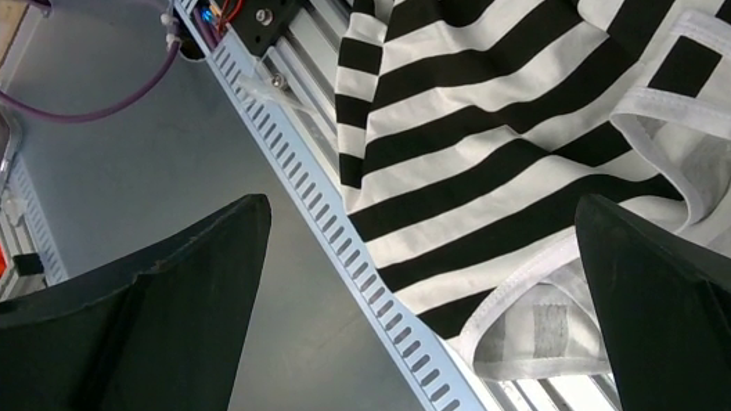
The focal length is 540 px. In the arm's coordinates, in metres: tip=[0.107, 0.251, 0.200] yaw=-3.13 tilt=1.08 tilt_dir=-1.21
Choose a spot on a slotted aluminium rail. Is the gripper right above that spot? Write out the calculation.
Slotted aluminium rail: at (326, 241)
Going straight down, the gripper lands at: (604, 199)
Offset right in the image ≈ -0.208 m
Offset up in the image ≈ -0.032 m
Image right, in the arm's axes = (cos(yaw), sin(yaw)) = (cos(-3.13), sin(-3.13)) = (-1.000, -0.012)
Image up, in the arm's axes = (-sin(yaw), cos(yaw)) = (0.012, -1.000)
Move = offset right × image right + offset up × image up = -0.208 × (-1.000, -0.012) + (-0.032) × (0.012, -1.000) = (0.208, 0.034) m
Goal = tip + move = (0.107, 0.251) + (0.208, 0.034) = (0.315, 0.285) m
Distance to move = √(0.208² + 0.034²) = 0.211 m
Lined up (within 0.02 m)? 0.211 ≥ 0.02, so no
